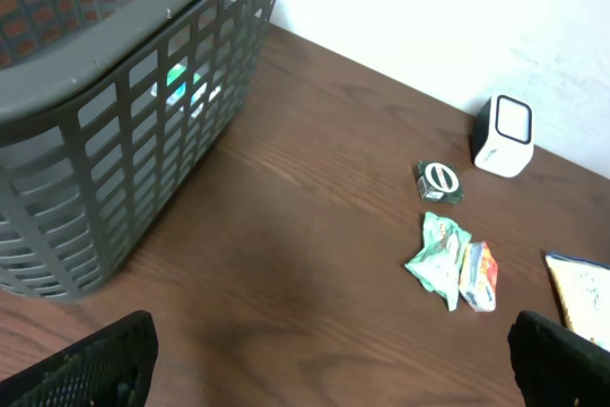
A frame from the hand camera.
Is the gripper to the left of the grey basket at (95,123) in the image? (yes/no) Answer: No
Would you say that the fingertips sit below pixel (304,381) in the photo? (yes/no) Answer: No
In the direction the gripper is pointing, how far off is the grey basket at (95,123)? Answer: Around 4 inches
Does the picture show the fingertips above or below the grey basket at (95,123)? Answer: Below
